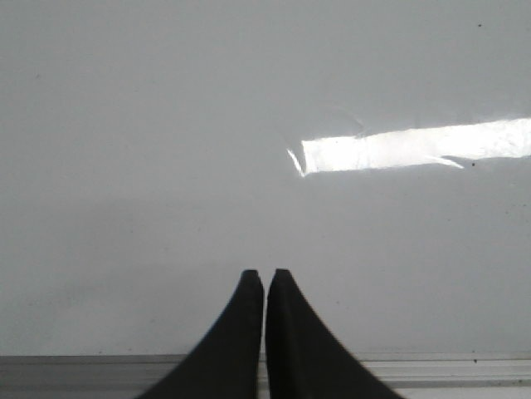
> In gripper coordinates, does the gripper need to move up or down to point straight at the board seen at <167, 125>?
Up.
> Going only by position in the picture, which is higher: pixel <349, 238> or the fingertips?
Pixel <349, 238>.
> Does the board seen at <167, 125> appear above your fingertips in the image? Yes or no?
Yes.
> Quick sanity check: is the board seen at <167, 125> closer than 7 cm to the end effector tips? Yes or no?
No.
